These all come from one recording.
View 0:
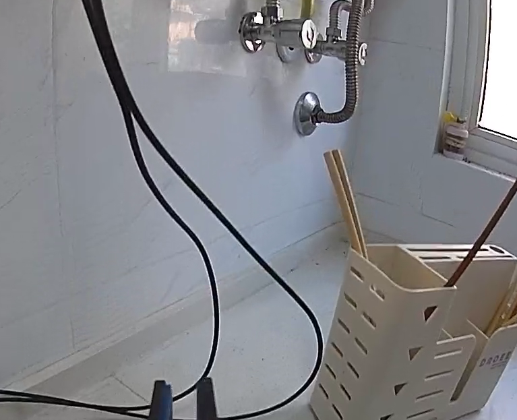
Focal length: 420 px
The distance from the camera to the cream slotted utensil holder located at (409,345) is twenty-eight centimetres.
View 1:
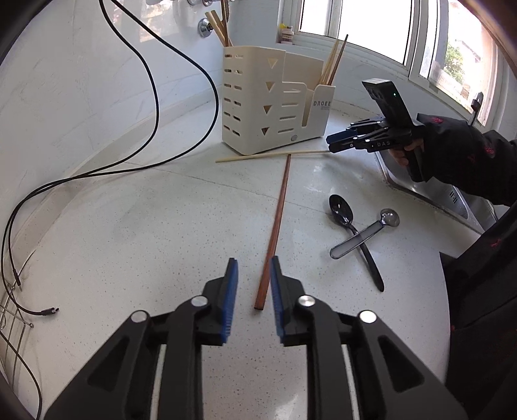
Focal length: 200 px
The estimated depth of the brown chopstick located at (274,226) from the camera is twenty-one centimetres.
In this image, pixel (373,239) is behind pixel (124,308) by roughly seven centimetres.
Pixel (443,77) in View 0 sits sixty-six centimetres from the camera.
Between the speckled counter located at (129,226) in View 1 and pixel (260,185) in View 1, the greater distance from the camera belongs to pixel (260,185) in View 1.
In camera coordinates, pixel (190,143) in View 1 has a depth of thirty-three centimetres.
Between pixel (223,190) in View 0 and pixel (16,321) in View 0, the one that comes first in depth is pixel (16,321) in View 0.
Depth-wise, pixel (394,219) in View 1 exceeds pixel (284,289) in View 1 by fourteen centimetres.
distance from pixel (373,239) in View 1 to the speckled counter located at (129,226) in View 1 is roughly twenty-nine centimetres
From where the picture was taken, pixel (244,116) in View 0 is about forty-seven centimetres away.
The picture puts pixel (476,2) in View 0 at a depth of sixty-four centimetres.
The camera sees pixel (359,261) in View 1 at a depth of nineteen centimetres.
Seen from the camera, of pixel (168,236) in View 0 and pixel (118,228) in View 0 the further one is pixel (168,236) in View 0.
